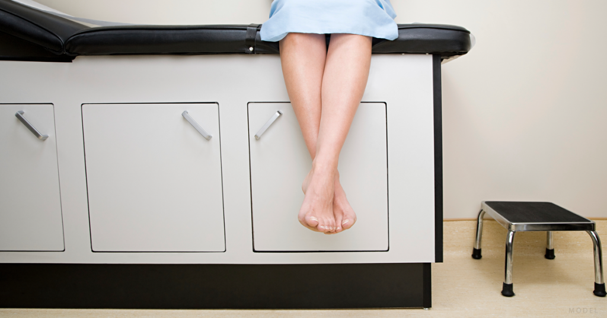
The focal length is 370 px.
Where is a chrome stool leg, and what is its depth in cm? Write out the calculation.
Position in the image: (508, 266)
Endpoints: (507, 296), (510, 230)
Size in pixels = sqrt((510 - 507)**2 + (296 - 230)**2) = 66 px
True size ~ 20.0 cm
Distance = focal length * true size / size in pixels = 370 * 20.0 / 66 = 112.1 cm
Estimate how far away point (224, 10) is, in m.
1.515
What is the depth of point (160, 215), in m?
1.065
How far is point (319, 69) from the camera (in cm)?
99.9
